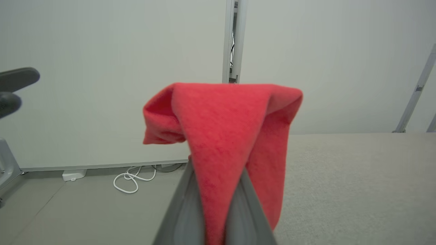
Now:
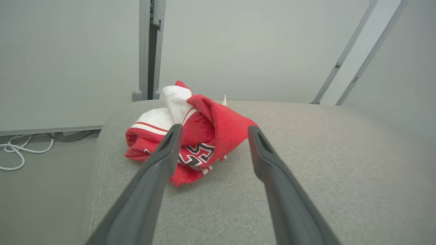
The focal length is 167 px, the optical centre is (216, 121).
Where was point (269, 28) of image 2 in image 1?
[333, 65]
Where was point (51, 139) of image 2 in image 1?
[154, 170]
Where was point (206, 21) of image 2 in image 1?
[274, 69]
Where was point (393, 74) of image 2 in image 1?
out of view
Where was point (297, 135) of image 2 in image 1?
[386, 165]
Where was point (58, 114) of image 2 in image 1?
[162, 150]
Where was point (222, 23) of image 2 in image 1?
[288, 69]
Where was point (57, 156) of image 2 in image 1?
[158, 183]
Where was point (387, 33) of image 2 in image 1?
out of view
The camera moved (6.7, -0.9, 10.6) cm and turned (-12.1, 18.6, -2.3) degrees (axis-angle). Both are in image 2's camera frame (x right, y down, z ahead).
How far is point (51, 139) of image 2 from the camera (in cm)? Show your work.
Same point in image 1: (154, 170)
Lens distortion: too large to triangulate
Depth by eye ≈ 65.2 cm
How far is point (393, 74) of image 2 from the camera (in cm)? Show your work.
Same point in image 1: out of view, so can't triangulate
Depth by eye ≈ 68.7 cm
